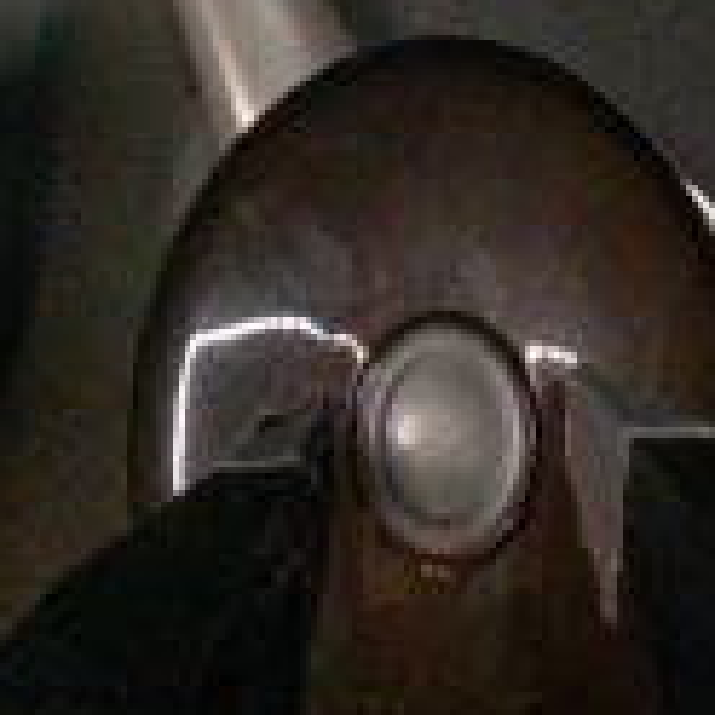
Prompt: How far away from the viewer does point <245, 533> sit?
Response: 10.0 centimetres.

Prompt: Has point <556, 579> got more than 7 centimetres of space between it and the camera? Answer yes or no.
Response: Yes.

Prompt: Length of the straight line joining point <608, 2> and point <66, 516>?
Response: 16.5 centimetres.

